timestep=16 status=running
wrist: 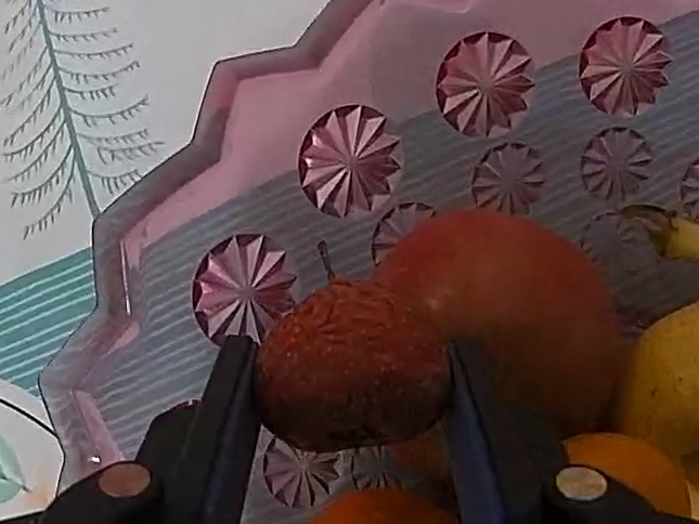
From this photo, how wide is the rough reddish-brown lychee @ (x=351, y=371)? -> about 31 mm
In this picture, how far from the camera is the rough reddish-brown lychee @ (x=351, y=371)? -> about 102 mm
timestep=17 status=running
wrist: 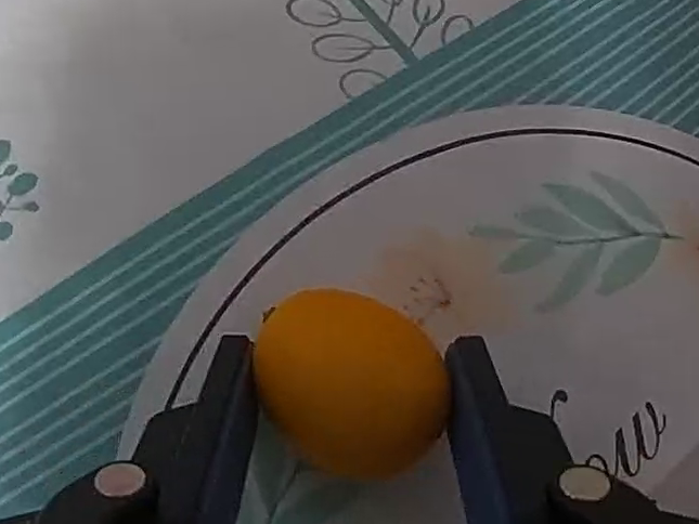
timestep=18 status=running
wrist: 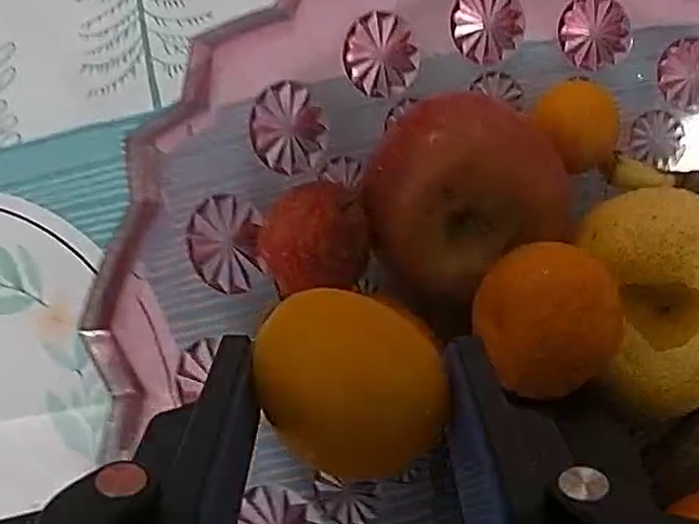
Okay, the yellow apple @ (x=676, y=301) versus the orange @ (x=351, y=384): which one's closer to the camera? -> the orange
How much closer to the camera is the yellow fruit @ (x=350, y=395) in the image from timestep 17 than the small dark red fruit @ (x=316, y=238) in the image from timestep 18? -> 78 mm
